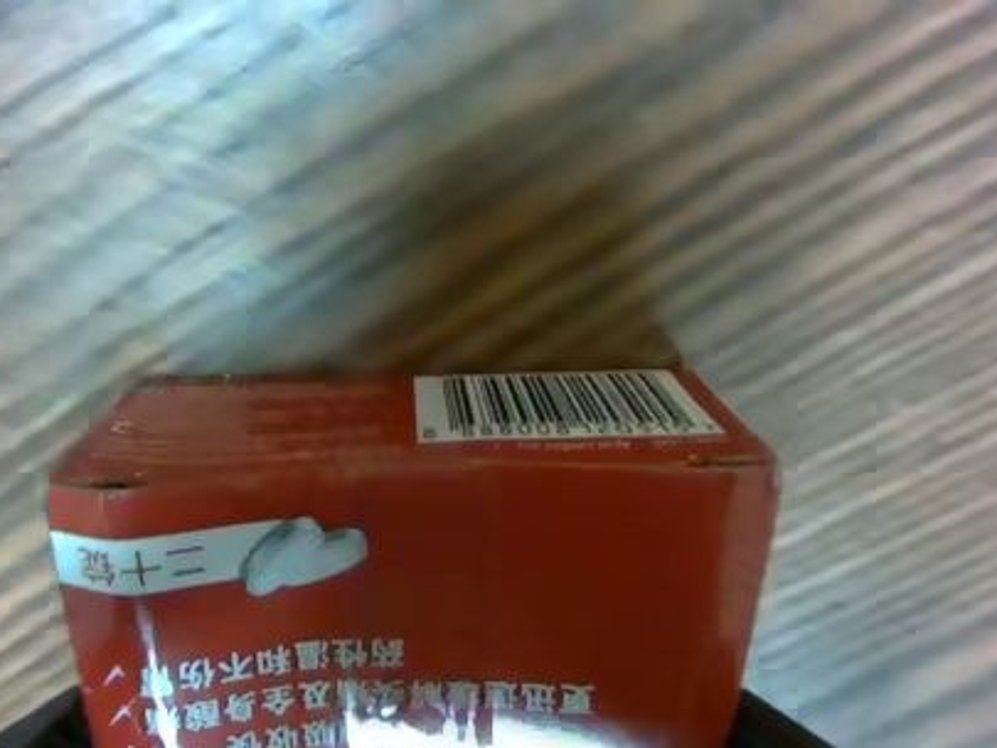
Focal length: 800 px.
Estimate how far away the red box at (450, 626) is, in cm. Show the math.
Physical size: about 6.4 cm
Edges: (70, 626), (752, 626)
Size in the image = 752 - 70 = 682 px
Distance = focal length * physical size / size in the image = 800 * 6.4 / 682 = 7.5 cm
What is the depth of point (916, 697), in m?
0.12
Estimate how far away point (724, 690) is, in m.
0.08
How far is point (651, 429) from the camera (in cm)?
7.7
